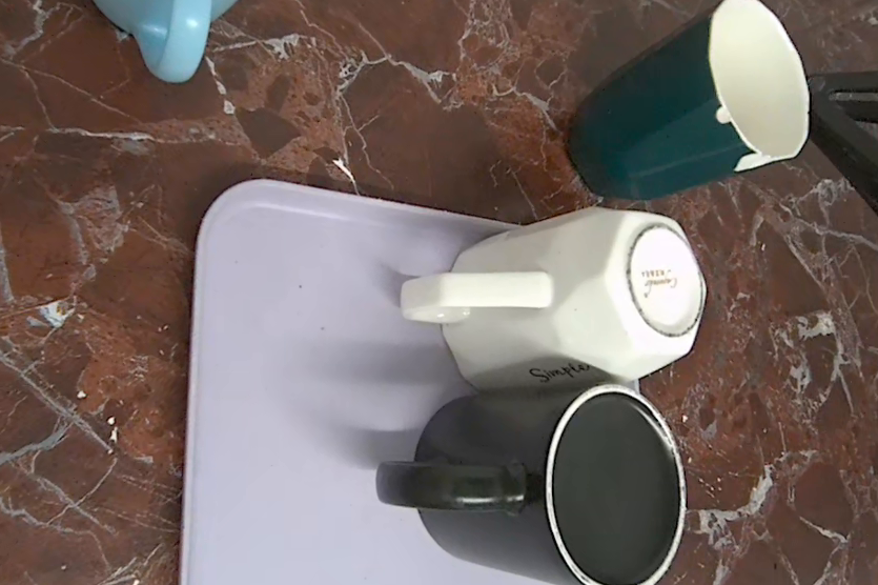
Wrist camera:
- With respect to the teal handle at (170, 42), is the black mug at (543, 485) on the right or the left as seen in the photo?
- Right
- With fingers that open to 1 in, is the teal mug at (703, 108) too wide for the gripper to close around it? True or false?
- True
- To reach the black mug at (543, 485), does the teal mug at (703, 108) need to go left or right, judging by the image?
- Left
